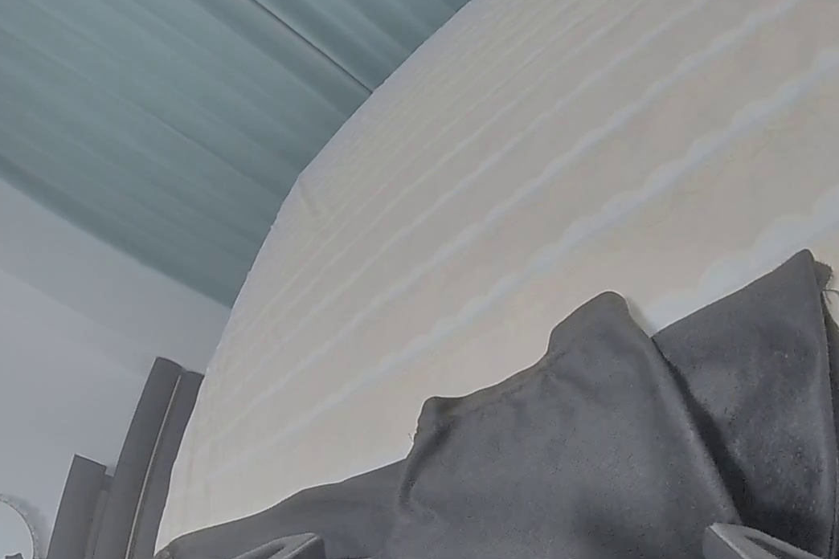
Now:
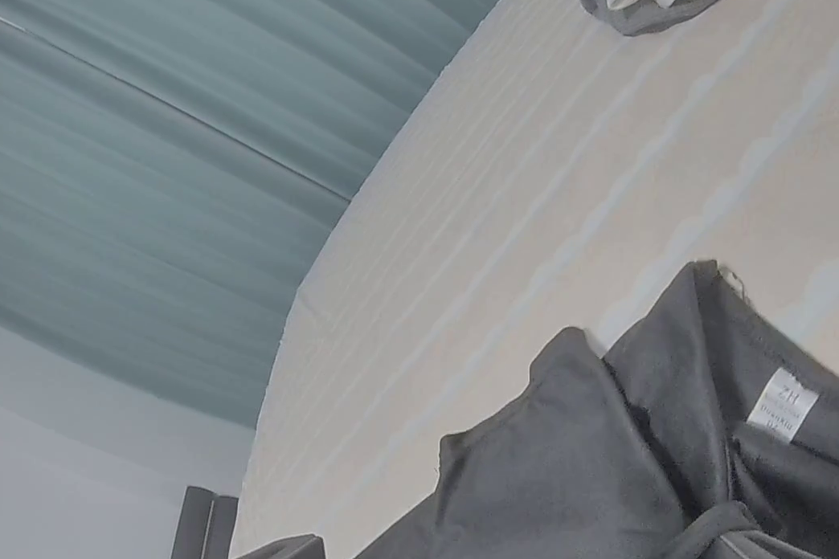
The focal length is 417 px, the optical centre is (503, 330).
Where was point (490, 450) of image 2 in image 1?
[484, 426]
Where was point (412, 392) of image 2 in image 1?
[396, 323]
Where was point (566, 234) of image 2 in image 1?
[623, 185]
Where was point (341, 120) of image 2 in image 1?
[379, 5]
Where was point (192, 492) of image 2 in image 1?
[160, 364]
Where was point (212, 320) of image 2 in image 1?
[206, 192]
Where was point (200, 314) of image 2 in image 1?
[194, 184]
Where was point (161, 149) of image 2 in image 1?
[182, 5]
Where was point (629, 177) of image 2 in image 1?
[719, 139]
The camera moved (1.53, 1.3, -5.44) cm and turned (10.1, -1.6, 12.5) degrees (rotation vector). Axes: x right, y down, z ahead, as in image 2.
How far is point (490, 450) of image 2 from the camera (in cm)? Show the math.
In image 1: (484, 426)
Lens distortion: small
With the camera's turn undone = (484, 426) rotated by (-10.1, 1.6, -12.5) degrees = (526, 508)
Disparity in y = 508 - 450 = 58 px
Pixels from centre = 508 - 330 = 178 px
Depth = (focal length * move down - pixels from centre * move ahead) / disparity = (417 * 1.3 - 178 * (-5.44)) / 58 = (542.1 - (-968.32)) / 58 = 1510.42 / 58 = 26.0 cm
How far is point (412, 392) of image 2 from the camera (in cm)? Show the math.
In image 1: (396, 323)
Lens distortion: small
With the camera's turn undone = (396, 323) rotated by (-10.1, 1.6, -12.5) degrees = (416, 419)
Disparity in y = 419 - 392 = 27 px
Pixels from centre = 419 - 330 = 89 px
Depth = (focal length * move down - pixels from centre * move ahead) / disparity = (417 * 1.3 - 89 * (-5.44)) / 27 = (542.1 - (-484.16)) / 27 = 1026.26 / 27 = 38.0 cm
